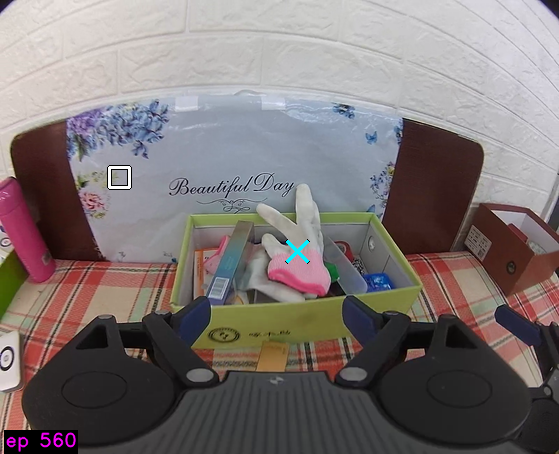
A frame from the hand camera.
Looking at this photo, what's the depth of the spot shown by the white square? I'd say 31.0 cm.
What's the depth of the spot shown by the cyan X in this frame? Estimated at 30.1 cm.
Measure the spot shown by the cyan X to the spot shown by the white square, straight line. Somewhere around 26.4 cm.
